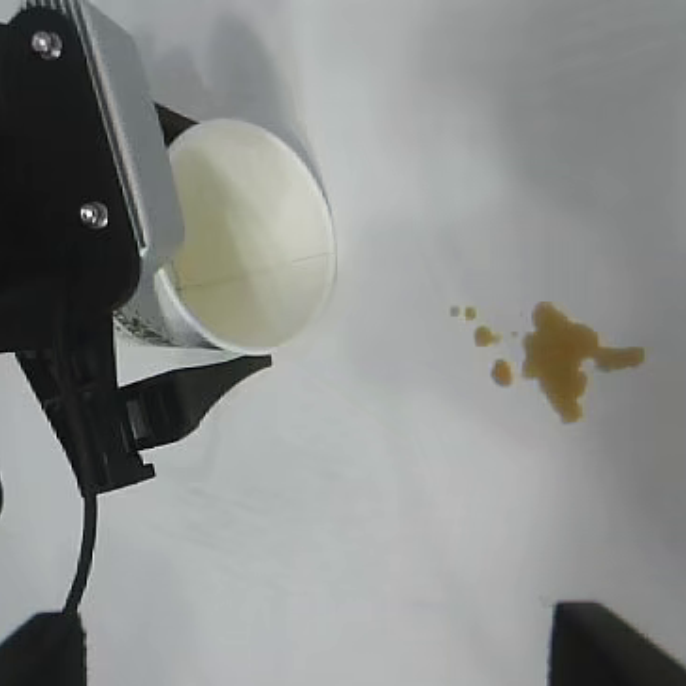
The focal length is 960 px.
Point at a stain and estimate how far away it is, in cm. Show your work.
Position in the image: (562, 343)
Edge pixels: (554, 407), (592, 329)
Size in pixels = √((592 − 554)² + (407 − 329)²) = 87 px
True size ≈ 2.8 cm
Depth = focal length × true size / size in pixels = 960 × 2.8 / 87 = 30.9 cm
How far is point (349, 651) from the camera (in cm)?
38.3
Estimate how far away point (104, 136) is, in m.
0.246
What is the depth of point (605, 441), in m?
0.301
